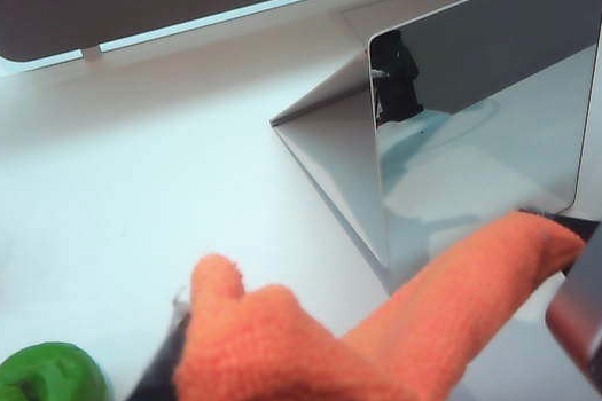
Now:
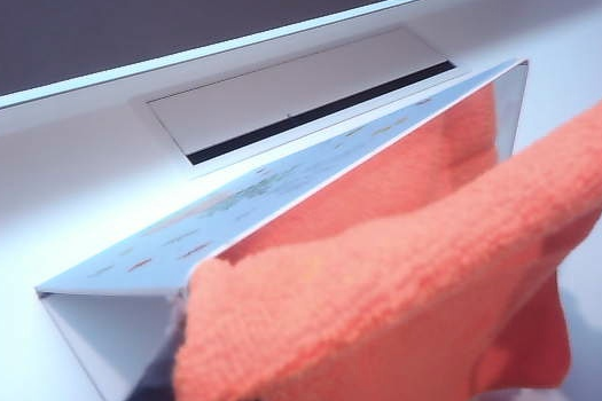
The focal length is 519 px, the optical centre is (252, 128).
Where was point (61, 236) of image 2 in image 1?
[284, 94]
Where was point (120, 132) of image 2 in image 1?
[322, 32]
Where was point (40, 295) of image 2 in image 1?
[272, 124]
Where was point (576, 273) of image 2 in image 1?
out of view
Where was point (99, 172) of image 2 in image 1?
[307, 58]
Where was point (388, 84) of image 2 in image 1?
hidden
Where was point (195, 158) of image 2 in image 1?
hidden
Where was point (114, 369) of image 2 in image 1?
[318, 164]
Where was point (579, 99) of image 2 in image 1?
out of view
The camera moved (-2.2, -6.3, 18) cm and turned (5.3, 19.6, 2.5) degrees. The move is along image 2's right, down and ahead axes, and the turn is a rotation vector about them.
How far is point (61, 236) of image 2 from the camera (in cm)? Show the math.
In image 1: (284, 94)
Lens distortion: small
Corrected for the turn = (284, 94) rotated by (-5.3, -19.6, -2.5) degrees = (102, 145)
Shift in y = 145 - 236 = -91 px
Pixels from centre = 145 - 128 = 17 px
Depth = (focal length * move down - pixels from centre * move ahead) / shift = (519 * (-6.3) - 17 * 18) / (-91) = (-3269.7 - 306) / (-91) = -3575.7 / (-91) = 39.3 cm
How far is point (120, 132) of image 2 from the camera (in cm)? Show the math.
In image 1: (322, 32)
Lens distortion: small
Corrected for the turn = (322, 32) rotated by (-5.3, -19.6, -2.5) degrees = (139, 81)
Shift in y = 81 - 132 = -51 px
Pixels from centre = 81 - 128 = -47 px
Depth = (focal length * move down - pixels from centre * move ahead) / shift = (519 * (-6.3) - (-47) * 18) / (-51) = (-3269.7 - (-846)) / (-51) = -2423.7 / (-51) = 47.5 cm
